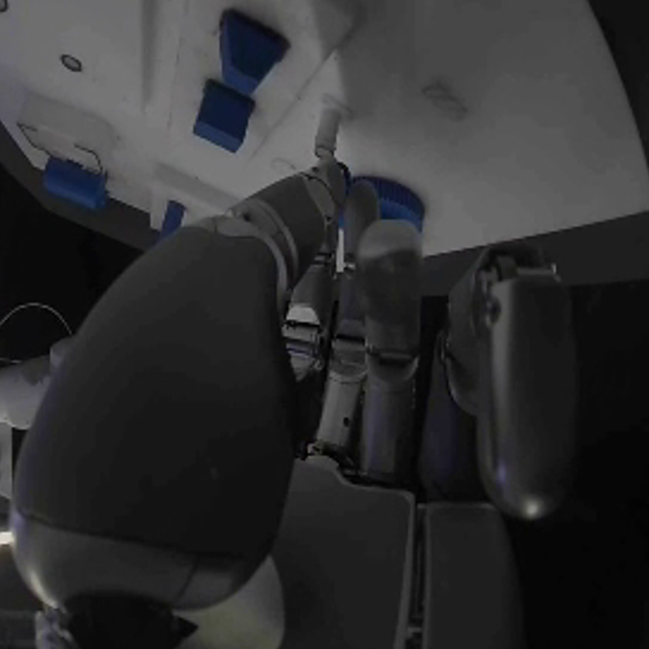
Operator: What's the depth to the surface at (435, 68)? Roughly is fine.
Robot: 10cm
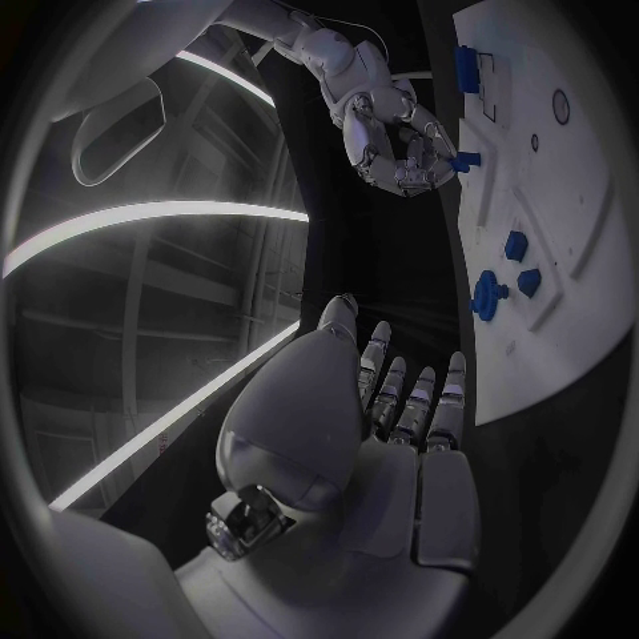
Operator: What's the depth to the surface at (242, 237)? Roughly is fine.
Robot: 232cm
